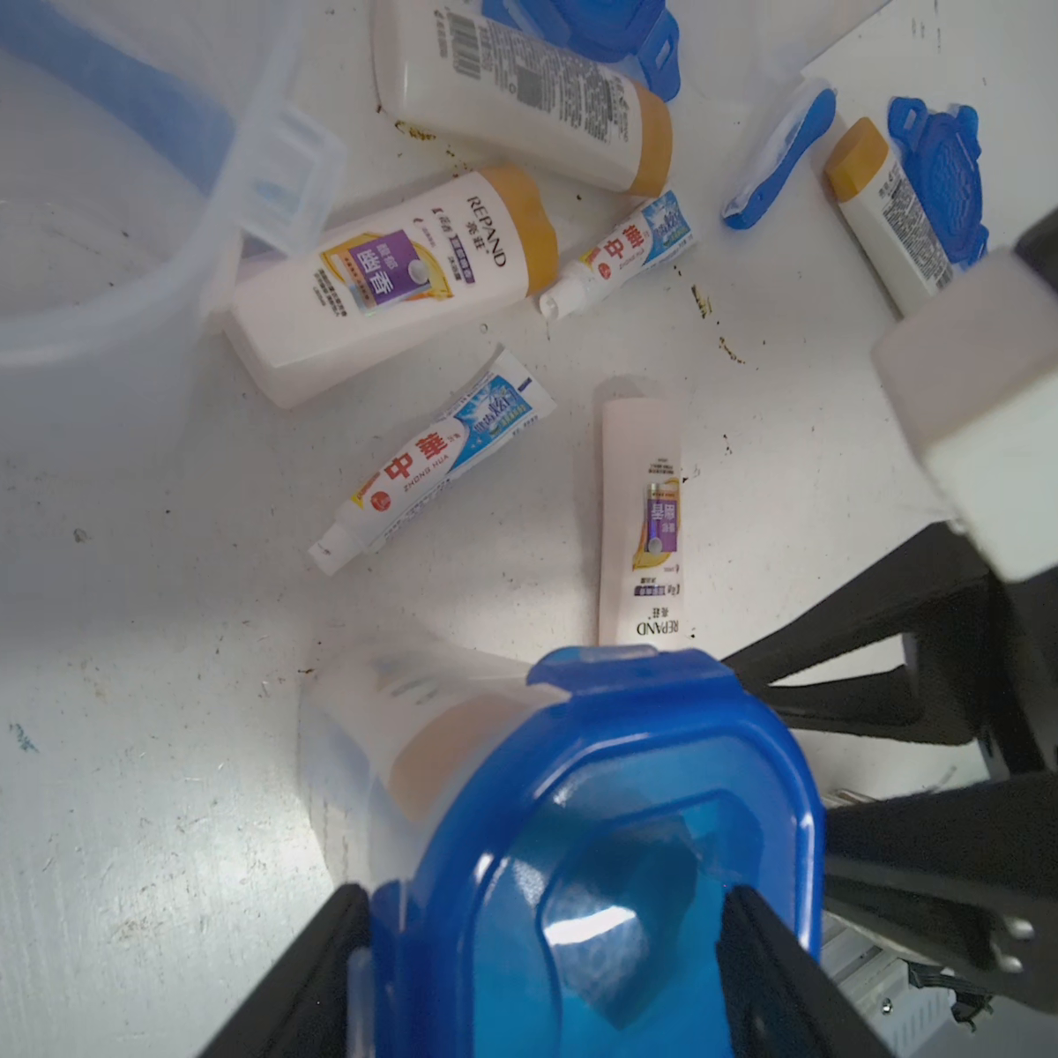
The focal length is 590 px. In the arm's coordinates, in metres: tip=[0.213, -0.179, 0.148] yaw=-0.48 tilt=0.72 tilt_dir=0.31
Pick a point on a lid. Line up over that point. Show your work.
Lid: at (610, 825)
Spot straight below the gripper: (521, 902)
Error right in the picture ≈ 0.007 m
Error up in the picture ≈ 0.015 m
Picture right, in the arm's axes = (cos(yaw), sin(yaw)) = (cos(-0.48), sin(-0.48)) = (0.887, -0.462)
Picture up, in the arm's axes = (-sin(yaw), cos(yaw)) = (0.462, 0.887)
Move = error right × picture right + error up × picture up = 0.007 × (0.887, -0.462) + 0.015 × (0.462, 0.887) = (0.013, 0.010) m
New position = tip + move = (0.213, -0.179) + (0.013, 0.010) = (0.226, -0.169) m
Length of the move = √(0.013² + 0.010²) = 0.016 m
Already lined up (within 0.02 m)? 0.016 < 0.02, so yes
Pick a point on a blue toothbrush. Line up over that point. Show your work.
Blue toothbrush: at (775, 160)
Spot straight below the gripper: (521, 902)
Error right in the picture ≈ 0.216 m
Error up in the picture ≈ 0.247 m
Picture right, in the arm's axes = (cos(yaw), sin(yaw)) = (cos(-0.48), sin(-0.48)) = (0.887, -0.462)
Picture up, in the arm's axes = (-sin(yaw), cos(yaw)) = (0.462, 0.887)
Move = error right × picture right + error up × picture up = 0.216 × (0.887, -0.462) + 0.247 × (0.462, 0.887) = (0.306, 0.119) m
New position = tip + move = (0.213, -0.179) + (0.306, 0.119) = (0.519, -0.060) m
Length of the move = √(0.306² + 0.119²) = 0.328 m
Already lined up (within 0.02 m)? 0.328 ≥ 0.02, so no
